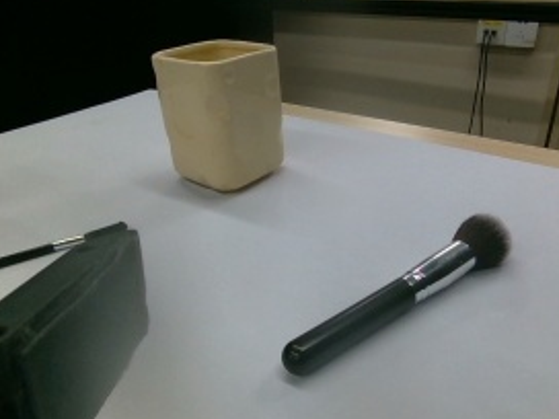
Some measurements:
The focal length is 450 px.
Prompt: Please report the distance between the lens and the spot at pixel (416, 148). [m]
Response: 0.439 metres

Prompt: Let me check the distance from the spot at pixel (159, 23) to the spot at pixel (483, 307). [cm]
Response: 94.8 centimetres

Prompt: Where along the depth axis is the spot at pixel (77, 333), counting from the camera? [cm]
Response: 6.8 centimetres

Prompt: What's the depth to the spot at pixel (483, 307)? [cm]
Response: 23.8 centimetres

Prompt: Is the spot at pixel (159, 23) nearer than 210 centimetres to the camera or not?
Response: yes

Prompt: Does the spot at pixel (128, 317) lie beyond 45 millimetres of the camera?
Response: yes

